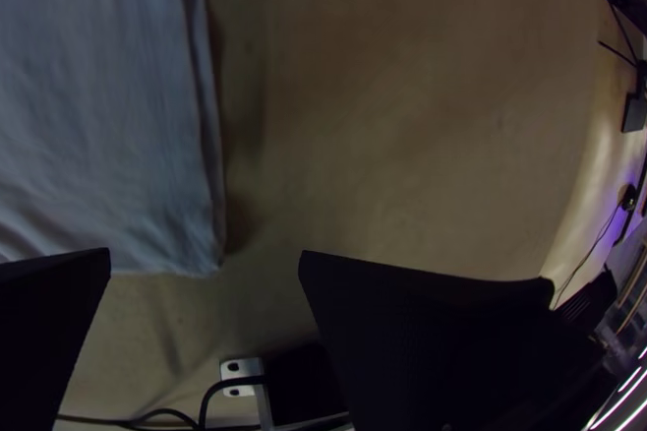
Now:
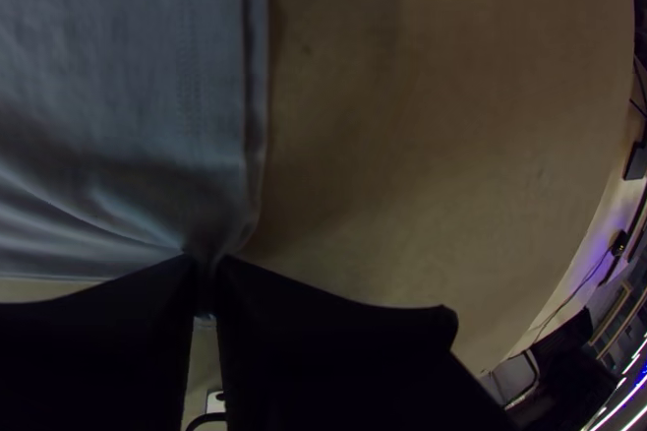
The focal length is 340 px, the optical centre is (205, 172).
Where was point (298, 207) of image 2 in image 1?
[264, 174]
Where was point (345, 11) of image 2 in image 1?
[275, 14]
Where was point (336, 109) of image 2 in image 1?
[281, 91]
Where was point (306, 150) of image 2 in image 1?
[262, 126]
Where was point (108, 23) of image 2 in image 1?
[99, 49]
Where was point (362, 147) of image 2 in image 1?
[309, 119]
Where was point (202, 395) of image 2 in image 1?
[216, 366]
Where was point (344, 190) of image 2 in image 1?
[301, 156]
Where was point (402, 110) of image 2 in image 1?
[339, 85]
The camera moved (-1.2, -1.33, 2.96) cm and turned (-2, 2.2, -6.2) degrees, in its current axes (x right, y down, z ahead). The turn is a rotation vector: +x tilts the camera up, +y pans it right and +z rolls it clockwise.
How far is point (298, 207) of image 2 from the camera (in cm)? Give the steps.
In image 1: (264, 174)
Lens distortion: small
With the camera's turn undone = (264, 174) rotated by (2, -2.2, 6.2) degrees = (251, 168)
Parallax in x = 251 - 298 = -47 px
Pixels from centre = 251 - 205 = 46 px
Depth = (focal length * move right - pixels from centre * move ahead) / parallax = (340 * (-1.2) - 46 * 2.96) / (-47) = (-408 - 136.16) / (-47) = -544.16 / (-47) = 11.6 cm
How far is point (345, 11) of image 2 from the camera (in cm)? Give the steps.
In image 1: (275, 14)
Lens distortion: too large to triangulate
Depth by eye: about 8.2 cm
